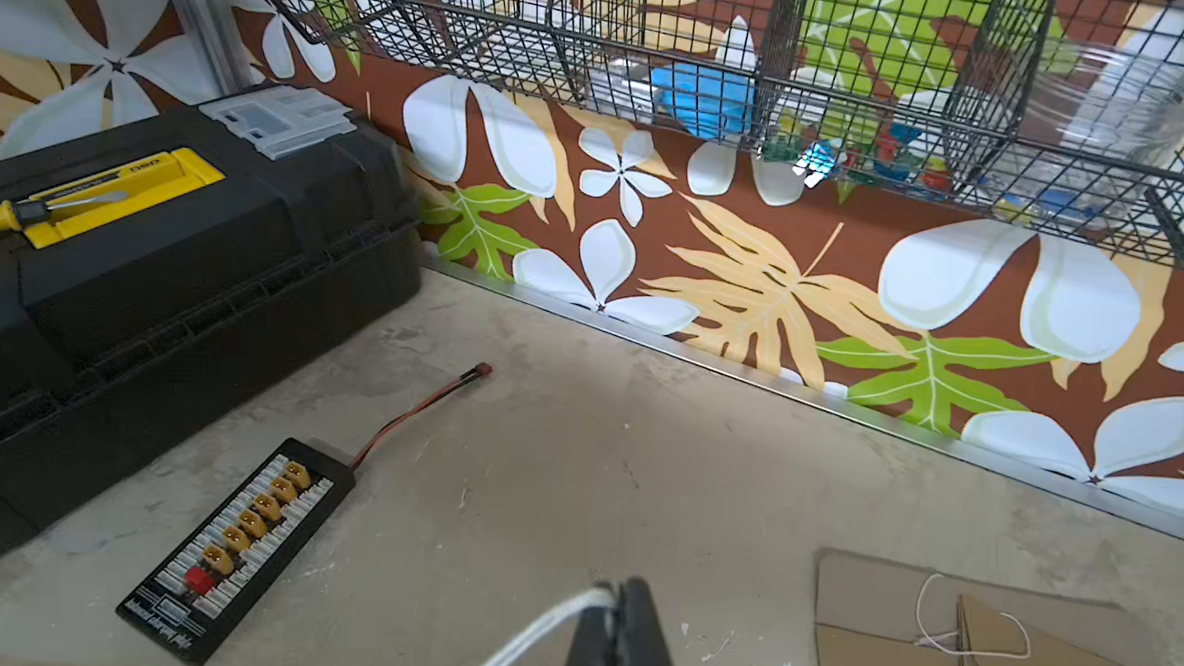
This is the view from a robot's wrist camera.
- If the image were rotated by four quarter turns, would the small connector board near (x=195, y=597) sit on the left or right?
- left
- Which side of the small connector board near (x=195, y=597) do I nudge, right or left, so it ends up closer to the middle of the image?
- left
